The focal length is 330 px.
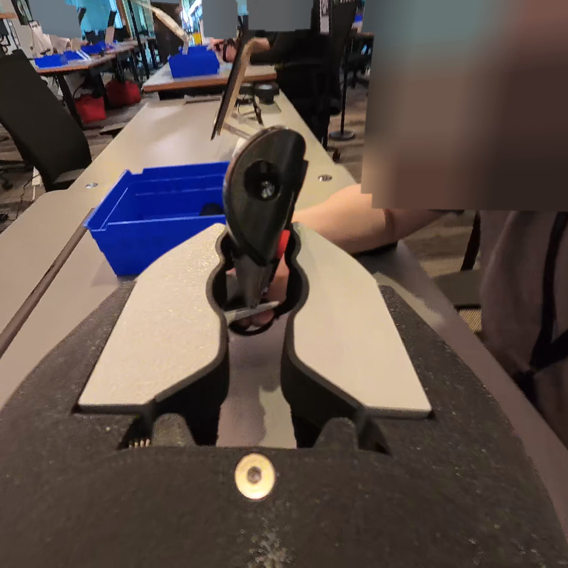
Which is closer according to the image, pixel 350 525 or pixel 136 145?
pixel 350 525

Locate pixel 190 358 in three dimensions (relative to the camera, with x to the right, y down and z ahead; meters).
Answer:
(-0.021, 0.016, 0.073)

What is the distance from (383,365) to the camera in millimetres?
76

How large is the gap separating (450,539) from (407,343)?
38mm

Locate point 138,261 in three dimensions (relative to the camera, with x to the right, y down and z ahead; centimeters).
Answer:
(-22.6, -3.7, 48.8)

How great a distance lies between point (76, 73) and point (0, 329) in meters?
4.813

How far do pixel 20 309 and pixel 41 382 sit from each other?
0.512 meters

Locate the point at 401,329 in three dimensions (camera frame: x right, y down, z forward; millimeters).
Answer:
(28, 11, 85)

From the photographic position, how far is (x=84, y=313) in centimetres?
44.7

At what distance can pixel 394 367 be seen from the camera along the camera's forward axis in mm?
76

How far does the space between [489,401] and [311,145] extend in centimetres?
106.7

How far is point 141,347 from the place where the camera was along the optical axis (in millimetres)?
74

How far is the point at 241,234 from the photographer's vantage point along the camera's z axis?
0.341 ft

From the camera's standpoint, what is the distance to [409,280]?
48.9 centimetres

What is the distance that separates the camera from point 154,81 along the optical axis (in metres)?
1.718

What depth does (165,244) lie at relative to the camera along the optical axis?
468mm

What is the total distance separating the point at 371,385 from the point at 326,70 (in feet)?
6.895

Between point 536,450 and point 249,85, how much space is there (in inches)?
73.79

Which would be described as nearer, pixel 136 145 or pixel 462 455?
pixel 462 455

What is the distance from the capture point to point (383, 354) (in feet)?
0.256
